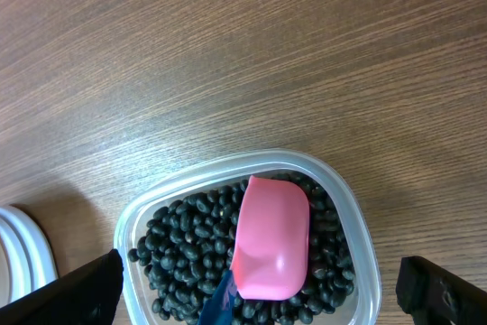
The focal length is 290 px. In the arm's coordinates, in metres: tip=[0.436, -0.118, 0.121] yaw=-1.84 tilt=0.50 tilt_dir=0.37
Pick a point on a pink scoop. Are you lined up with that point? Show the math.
Pink scoop: pixel (271, 252)
Going straight down, the gripper lands at: (308, 218)
Error right in the picture: about -0.016 m
Error up in the picture: about -0.016 m
Picture right, in the arm's axes = (cos(yaw), sin(yaw)) = (cos(-1.84), sin(-1.84)) = (-0.266, -0.964)
Picture up, in the arm's axes = (-sin(yaw), cos(yaw)) = (0.964, -0.266)
Move = error right * picture right + error up * picture up = -0.016 * (-0.266, -0.964) + (-0.016) * (0.964, -0.266) = (-0.011, 0.020) m
Goal = tip + move = (0.436, -0.118) + (-0.011, 0.020) = (0.425, -0.098) m
Length of the move = sqrt((-0.011)^2 + 0.020^2) = 0.023 m
Lined up (within 0.02 m)? 0.023 >= 0.02, so no
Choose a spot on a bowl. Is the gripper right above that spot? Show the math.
Bowl: pixel (216, 172)
Going straight down, the gripper lands at: (308, 218)
Error right in the picture: about -0.053 m
Error up in the picture: about 0.025 m
Picture right, in the arm's axes = (cos(yaw), sin(yaw)) = (cos(-1.84), sin(-1.84)) = (-0.266, -0.964)
Picture up, in the arm's axes = (-sin(yaw), cos(yaw)) = (0.964, -0.266)
Move = error right * picture right + error up * picture up = -0.053 * (-0.266, -0.964) + 0.025 * (0.964, -0.266) = (0.038, 0.044) m
Goal = tip + move = (0.436, -0.118) + (0.038, 0.044) = (0.474, -0.074) m
Length of the move = sqrt(0.038^2 + 0.044^2) = 0.058 m
Lined up (within 0.02 m)? 0.058 >= 0.02, so no
